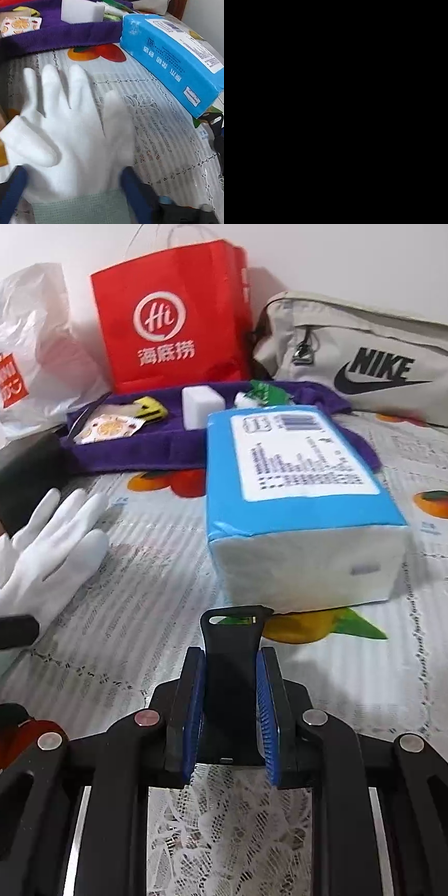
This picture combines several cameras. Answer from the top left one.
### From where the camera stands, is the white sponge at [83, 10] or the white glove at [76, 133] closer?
The white glove.

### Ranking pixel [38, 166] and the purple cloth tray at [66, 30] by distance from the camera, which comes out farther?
The purple cloth tray at [66, 30].

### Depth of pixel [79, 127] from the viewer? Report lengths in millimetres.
132 mm.

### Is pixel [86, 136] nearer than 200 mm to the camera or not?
Yes.

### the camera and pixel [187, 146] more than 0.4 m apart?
No.

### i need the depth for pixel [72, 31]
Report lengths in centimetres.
19.1 cm.

